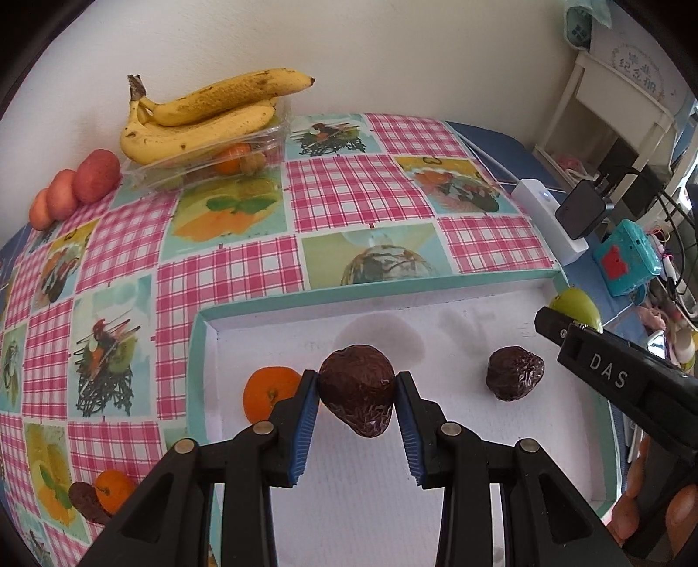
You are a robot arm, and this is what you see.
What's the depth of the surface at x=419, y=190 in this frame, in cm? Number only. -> 23.4
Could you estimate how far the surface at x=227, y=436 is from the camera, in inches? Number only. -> 5.3
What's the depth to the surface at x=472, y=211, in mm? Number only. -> 228
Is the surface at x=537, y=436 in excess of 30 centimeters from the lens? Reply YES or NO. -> NO
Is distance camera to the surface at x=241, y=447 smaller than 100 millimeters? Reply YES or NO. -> YES
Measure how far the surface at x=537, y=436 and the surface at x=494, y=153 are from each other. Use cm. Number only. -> 38.4
